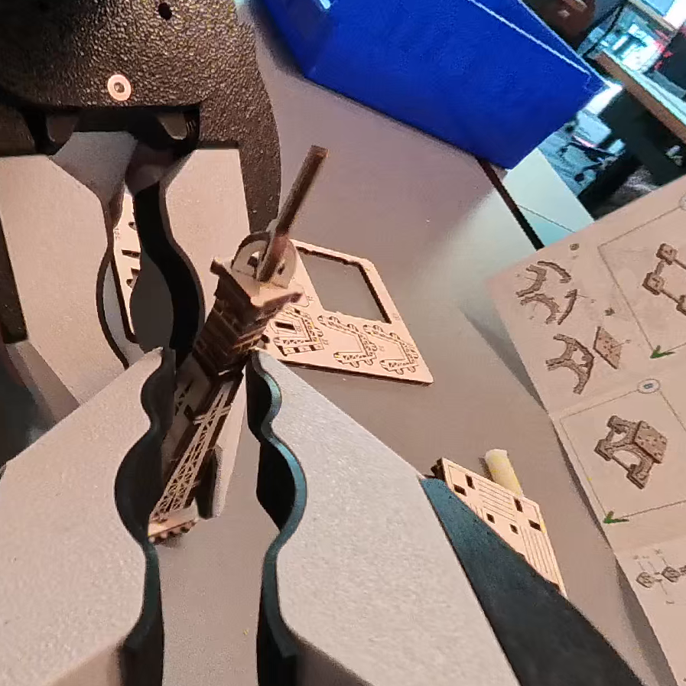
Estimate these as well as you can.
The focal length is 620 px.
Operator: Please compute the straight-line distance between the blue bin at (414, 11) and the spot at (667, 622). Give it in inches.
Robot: 17.7 inches.
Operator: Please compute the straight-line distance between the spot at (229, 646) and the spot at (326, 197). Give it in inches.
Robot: 11.9 inches.
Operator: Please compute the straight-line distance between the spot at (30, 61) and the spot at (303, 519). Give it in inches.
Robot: 4.6 inches.
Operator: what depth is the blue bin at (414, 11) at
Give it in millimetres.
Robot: 527 millimetres.
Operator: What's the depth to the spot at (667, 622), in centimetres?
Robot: 29.0 centimetres.
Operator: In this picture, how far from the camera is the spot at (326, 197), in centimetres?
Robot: 41.0 centimetres.
